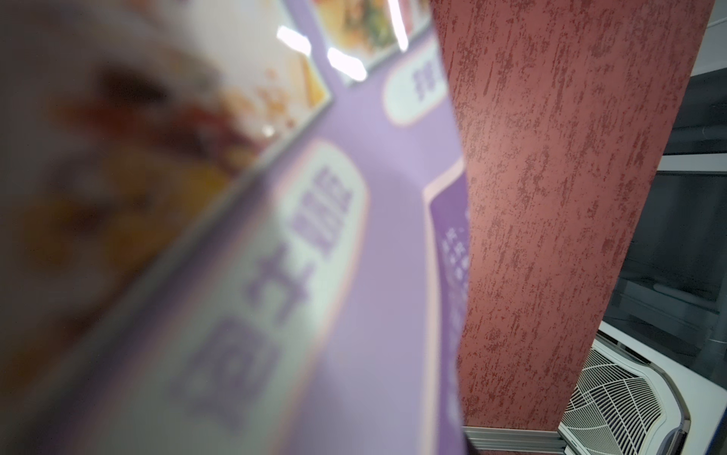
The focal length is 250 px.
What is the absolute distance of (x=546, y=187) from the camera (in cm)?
59.3

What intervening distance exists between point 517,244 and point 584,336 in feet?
1.13

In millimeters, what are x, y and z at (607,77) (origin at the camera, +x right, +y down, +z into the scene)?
(545, -296, 557)

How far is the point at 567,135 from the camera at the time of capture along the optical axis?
0.57 meters

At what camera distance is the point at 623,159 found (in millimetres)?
599

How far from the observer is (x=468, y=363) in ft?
2.23

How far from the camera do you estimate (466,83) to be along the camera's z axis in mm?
530

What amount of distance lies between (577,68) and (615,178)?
260 millimetres

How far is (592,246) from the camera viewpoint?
25.17 inches

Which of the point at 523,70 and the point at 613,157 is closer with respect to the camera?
the point at 523,70

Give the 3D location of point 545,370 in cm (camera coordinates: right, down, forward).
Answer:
(51.9, 38.2, 70.8)

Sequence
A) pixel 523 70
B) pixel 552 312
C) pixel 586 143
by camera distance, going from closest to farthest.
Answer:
1. pixel 523 70
2. pixel 586 143
3. pixel 552 312

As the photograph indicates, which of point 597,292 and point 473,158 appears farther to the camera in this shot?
point 597,292

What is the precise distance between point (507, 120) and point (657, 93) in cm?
36.1

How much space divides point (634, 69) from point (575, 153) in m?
0.20

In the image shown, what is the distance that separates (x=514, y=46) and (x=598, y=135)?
280 mm

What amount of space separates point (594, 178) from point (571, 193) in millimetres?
62

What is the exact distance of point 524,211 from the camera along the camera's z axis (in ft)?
1.97

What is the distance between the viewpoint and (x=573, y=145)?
1.899ft

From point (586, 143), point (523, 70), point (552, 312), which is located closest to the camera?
point (523, 70)

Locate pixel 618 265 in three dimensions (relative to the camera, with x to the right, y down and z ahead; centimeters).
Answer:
(67.5, 10.5, 66.0)

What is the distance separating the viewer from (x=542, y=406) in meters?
0.73

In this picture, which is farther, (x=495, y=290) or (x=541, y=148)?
(x=495, y=290)
